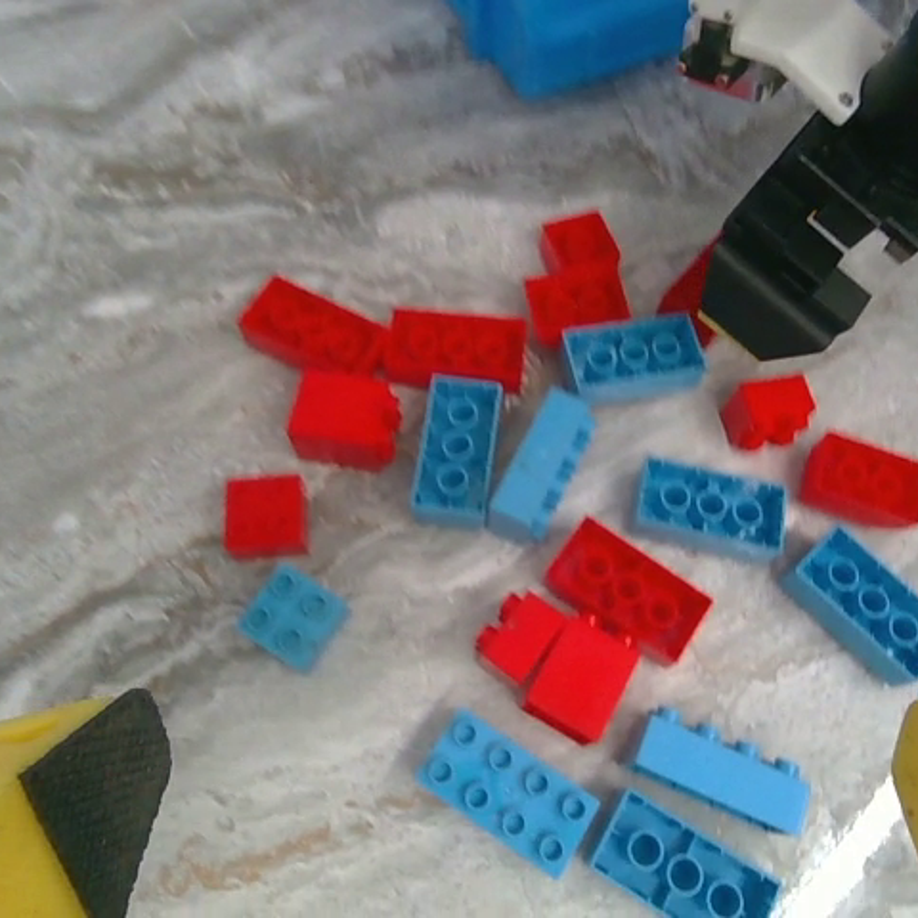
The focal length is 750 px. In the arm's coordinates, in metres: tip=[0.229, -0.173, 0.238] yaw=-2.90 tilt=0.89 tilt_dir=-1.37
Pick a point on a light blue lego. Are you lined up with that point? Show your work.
Light blue lego: pixel (475, 769)
Where the gripper would land, going straight down: (498, 793)
Error right in the image ≈ -0.008 m
Error up in the image ≈ 0.008 m
Image right, in the arm's axes = (cos(yaw), sin(yaw)) = (cos(-2.90), sin(-2.90)) = (-0.971, -0.239)
Image up, in the arm's axes = (-sin(yaw), cos(yaw)) = (0.239, -0.971)
Move = error right · image right + error up · image up = -0.008 · (-0.971, -0.239) + 0.008 · (0.239, -0.971) = (0.010, -0.006) m
Target = tip + move = (0.229, -0.173) + (0.010, -0.006) = (0.239, -0.179) m
Length of the move = √(0.010² + (-0.006)²) = 0.012 m
Lined up (within 0.02 m)? 0.012 < 0.02, so yes
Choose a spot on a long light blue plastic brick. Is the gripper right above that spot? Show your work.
Long light blue plastic brick: pixel (450, 492)
Where the gripper would land, going straight down: (498, 793)
Error right in the image ≈ -0.021 m
Error up in the image ≈ 0.118 m
Image right, in the arm's axes = (cos(yaw), sin(yaw)) = (cos(-2.90), sin(-2.90)) = (-0.971, -0.239)
Image up, in the arm's axes = (-sin(yaw), cos(yaw)) = (0.239, -0.971)
Move = error right · image right + error up · image up = -0.021 · (-0.971, -0.239) + 0.118 · (0.239, -0.971) = (0.049, -0.110) m
Target = tip + move = (0.229, -0.173) + (0.049, -0.110) = (0.278, -0.283) m
Length of the move = √(0.049² + (-0.110)²) = 0.120 m
Lined up (within 0.02 m)? 0.120 ≥ 0.02, so no
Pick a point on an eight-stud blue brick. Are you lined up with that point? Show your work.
Eight-stud blue brick: pixel (697, 507)
Where the gripper would land, going straight down: (498, 793)
Error right in the image ≈ 0.085 m
Error up in the image ≈ 0.113 m
Image right, in the arm's axes = (cos(yaw), sin(yaw)) = (cos(-2.90), sin(-2.90)) = (-0.971, -0.239)
Image up, in the arm's axes = (-sin(yaw), cos(yaw)) = (0.239, -0.971)
Move = error right · image right + error up · image up = 0.085 · (-0.971, -0.239) + 0.113 · (0.239, -0.971) = (-0.056, -0.130) m
Target = tip + move = (0.229, -0.173) + (-0.056, -0.130) = (0.173, -0.303) m
Length of the move = √((-0.056)² + (-0.130)²) = 0.142 m
Lined up (within 0.02 m)? 0.142 ≥ 0.02, so no
